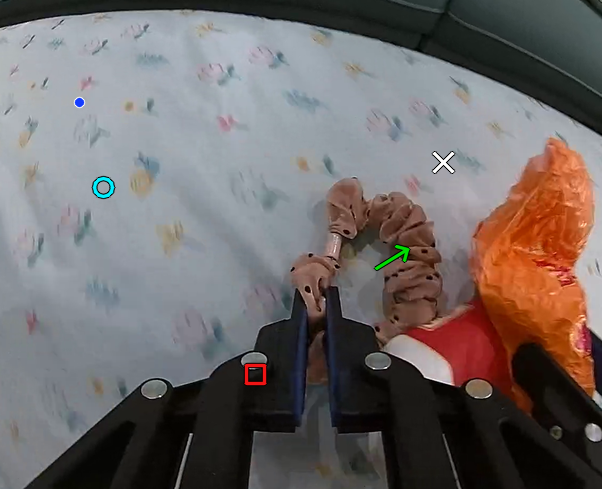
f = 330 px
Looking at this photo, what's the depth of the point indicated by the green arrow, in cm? 12.8
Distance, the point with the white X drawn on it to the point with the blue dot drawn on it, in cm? 20.9
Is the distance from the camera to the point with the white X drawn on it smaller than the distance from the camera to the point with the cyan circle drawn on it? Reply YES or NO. NO
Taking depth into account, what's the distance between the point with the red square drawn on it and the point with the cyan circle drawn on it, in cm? 11.4
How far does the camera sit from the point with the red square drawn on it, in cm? 7.7
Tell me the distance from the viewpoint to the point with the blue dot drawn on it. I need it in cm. 14.3
